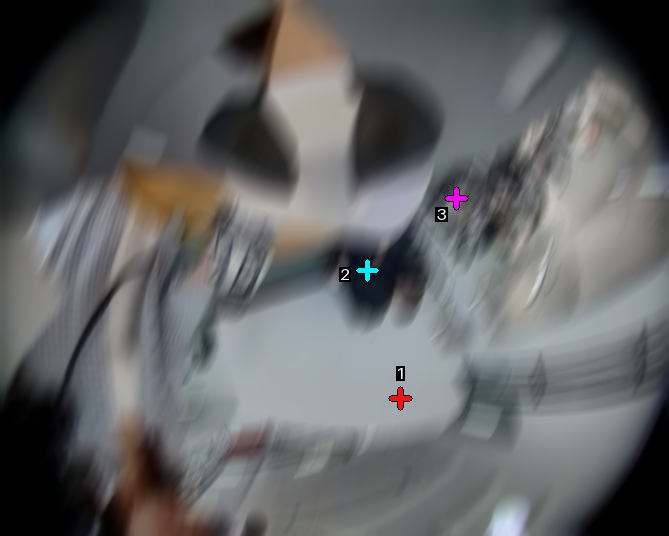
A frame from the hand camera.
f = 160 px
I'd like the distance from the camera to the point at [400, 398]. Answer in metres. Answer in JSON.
{"result_m": 1.97}
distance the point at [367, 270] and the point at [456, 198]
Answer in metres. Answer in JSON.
{"result_m": 1.95}
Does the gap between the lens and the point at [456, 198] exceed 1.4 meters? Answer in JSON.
{"result": true}
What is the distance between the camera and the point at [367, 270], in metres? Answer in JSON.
{"result_m": 1.46}
